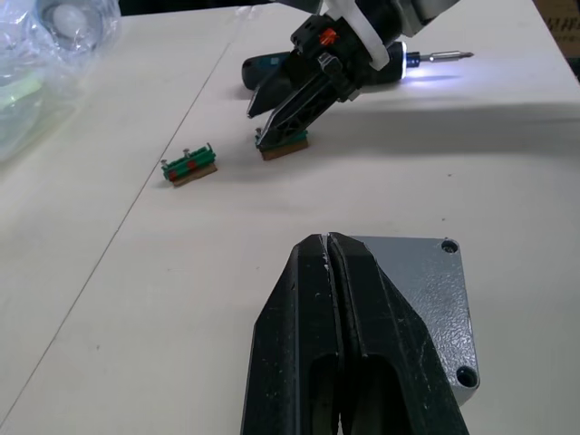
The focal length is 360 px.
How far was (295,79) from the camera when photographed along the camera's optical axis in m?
0.29

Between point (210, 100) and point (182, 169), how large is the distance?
132 mm

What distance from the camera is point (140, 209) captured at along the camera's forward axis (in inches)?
12.47

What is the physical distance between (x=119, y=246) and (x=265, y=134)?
0.15 metres

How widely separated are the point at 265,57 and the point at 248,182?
16.4 centimetres

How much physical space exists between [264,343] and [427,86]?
378mm

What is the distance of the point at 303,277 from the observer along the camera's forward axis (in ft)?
0.23

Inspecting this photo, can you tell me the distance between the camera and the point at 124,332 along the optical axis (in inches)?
9.49

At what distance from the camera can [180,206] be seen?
12.27 inches

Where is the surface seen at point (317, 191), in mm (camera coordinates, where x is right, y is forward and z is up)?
(22, 296, 21)

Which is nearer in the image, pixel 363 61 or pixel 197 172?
pixel 363 61

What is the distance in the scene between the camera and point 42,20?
1.065 ft

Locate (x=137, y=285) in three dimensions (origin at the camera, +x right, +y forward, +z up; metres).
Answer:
(-0.114, 0.265, -0.051)

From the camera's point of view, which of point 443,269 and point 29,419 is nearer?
point 443,269

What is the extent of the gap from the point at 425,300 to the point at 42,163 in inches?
16.21

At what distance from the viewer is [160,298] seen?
0.25 metres

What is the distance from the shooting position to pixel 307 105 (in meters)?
0.28

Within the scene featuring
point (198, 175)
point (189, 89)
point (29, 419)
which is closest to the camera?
point (29, 419)

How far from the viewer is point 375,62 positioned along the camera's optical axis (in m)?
0.26

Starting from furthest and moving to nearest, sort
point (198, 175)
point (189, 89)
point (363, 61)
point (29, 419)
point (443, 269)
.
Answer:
point (189, 89) → point (198, 175) → point (363, 61) → point (29, 419) → point (443, 269)

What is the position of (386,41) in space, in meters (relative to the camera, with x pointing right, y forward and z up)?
(0.072, 0.265, 0.132)

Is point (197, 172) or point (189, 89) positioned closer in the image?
point (197, 172)

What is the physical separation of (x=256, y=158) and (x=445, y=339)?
0.772 ft
